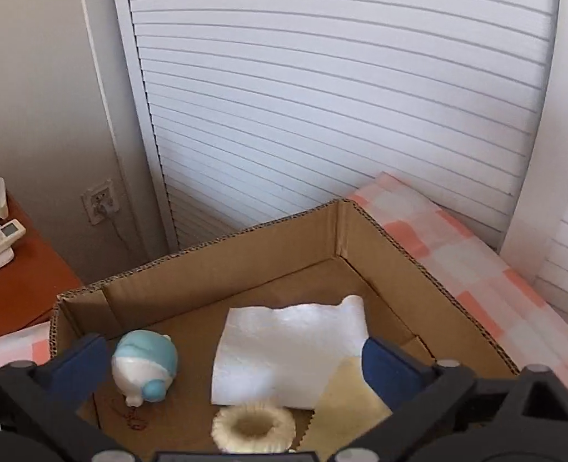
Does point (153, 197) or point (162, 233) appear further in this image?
point (162, 233)

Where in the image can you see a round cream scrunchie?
(254, 431)

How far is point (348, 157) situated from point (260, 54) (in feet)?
0.603

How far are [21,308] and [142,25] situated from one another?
539 mm

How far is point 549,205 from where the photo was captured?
33.5 centimetres

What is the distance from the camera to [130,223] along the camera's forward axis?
0.960 m

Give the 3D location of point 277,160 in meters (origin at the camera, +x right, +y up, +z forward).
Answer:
(-0.010, 0.107, 0.630)

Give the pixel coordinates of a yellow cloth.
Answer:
(345, 396)

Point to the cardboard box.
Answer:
(434,279)

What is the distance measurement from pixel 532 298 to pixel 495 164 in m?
0.143

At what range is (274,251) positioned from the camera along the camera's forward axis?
337mm

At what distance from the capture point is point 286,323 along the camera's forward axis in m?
0.307

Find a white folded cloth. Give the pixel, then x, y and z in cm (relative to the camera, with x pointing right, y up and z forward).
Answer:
(284,352), at (0.2, -8.4, 28.1)

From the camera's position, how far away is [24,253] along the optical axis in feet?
1.599

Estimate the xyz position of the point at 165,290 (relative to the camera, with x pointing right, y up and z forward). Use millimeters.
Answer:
(-90, -45, 306)

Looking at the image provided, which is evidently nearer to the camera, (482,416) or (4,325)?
(482,416)

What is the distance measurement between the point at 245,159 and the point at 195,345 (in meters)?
0.429

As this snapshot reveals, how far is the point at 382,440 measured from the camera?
0.063 meters

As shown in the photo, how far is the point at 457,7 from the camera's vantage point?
0.334m

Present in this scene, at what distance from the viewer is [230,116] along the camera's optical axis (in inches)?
25.48
